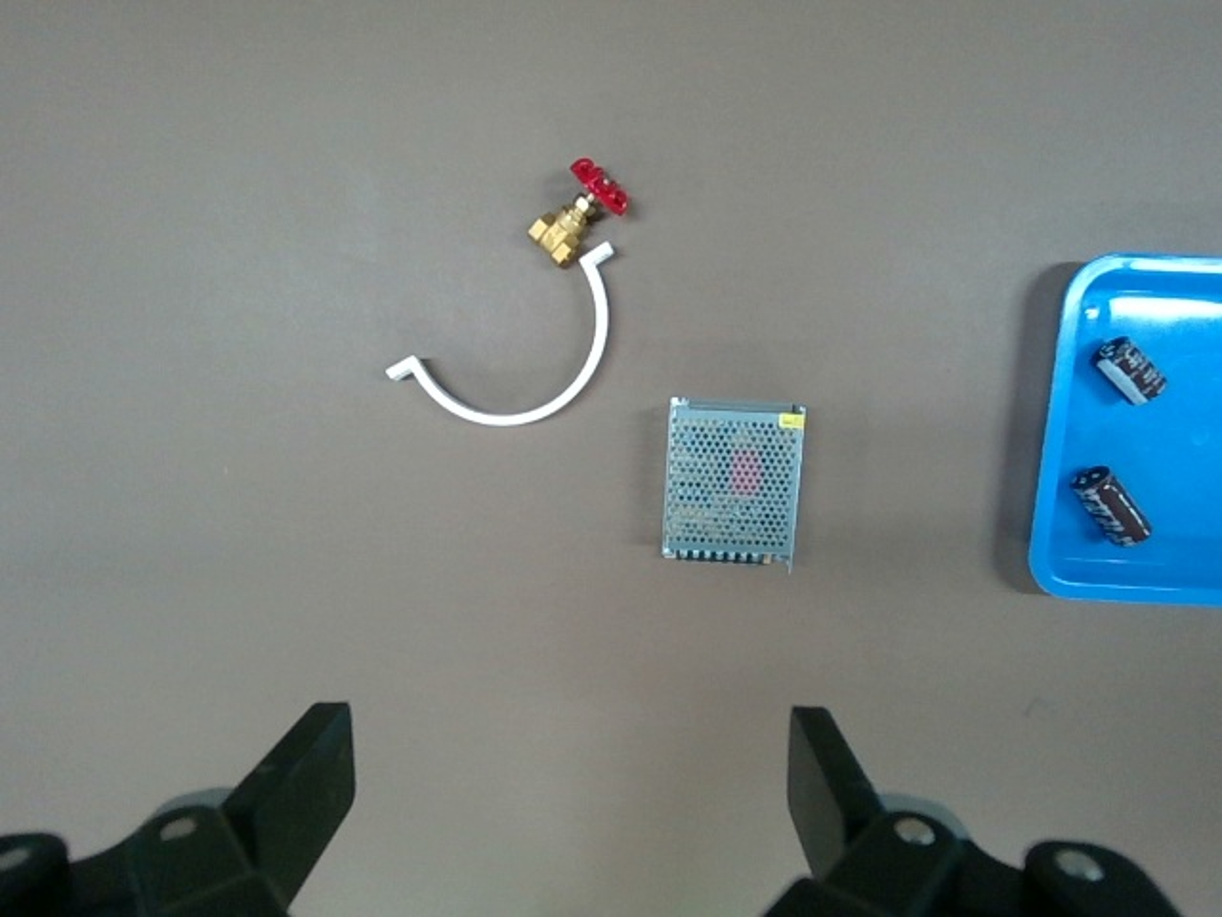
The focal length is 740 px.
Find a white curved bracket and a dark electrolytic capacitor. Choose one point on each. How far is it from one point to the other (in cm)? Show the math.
White curved bracket: at (409, 367), depth ≈ 57.0 cm
Dark electrolytic capacitor: at (1127, 526), depth ≈ 56.3 cm
Offset in the image plane ≈ 56.5 cm
Depth offset = 57.0 − 56.3 = 0.7 cm
Total distance = √(offset in the image plane² + depth offset²) = √(56.5² + 0.7²) = 56.5 cm
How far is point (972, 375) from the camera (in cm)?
58.2
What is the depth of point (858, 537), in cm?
60.5
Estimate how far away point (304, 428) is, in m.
0.603
